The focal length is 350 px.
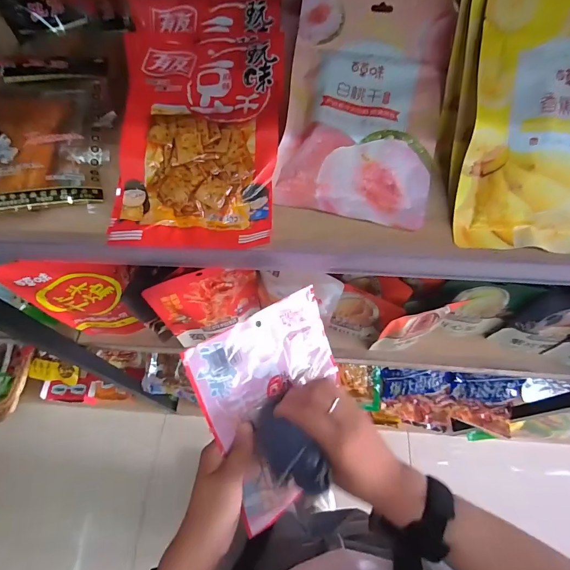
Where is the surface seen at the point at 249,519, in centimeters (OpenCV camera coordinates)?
(-3.9, 25.5, 38.9)

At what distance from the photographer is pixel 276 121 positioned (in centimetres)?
35.6

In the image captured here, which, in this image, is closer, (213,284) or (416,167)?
(416,167)

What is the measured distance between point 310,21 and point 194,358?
14.91 inches

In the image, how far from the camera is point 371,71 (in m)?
0.37

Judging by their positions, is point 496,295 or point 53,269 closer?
point 53,269

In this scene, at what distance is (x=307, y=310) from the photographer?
1.332 feet

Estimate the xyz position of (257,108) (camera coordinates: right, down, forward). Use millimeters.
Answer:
(-29, -187, 366)

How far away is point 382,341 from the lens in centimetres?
60.2

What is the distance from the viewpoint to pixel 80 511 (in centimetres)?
123.5

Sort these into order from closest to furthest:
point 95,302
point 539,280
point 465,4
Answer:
point 465,4 < point 539,280 < point 95,302

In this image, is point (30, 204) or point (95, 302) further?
point (95, 302)

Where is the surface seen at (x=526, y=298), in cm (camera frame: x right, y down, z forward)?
(35.6, 2.0, 52.6)

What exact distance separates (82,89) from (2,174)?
143 millimetres

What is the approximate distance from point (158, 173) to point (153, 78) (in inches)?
4.49

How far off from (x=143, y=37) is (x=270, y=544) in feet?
2.12

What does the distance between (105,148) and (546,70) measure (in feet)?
1.46

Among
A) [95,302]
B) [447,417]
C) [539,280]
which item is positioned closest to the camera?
[539,280]

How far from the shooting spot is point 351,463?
31.9cm

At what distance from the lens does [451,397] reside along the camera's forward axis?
0.90m

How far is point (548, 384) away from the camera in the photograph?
2.957ft

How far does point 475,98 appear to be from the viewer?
32.5 centimetres

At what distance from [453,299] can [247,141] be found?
401 mm
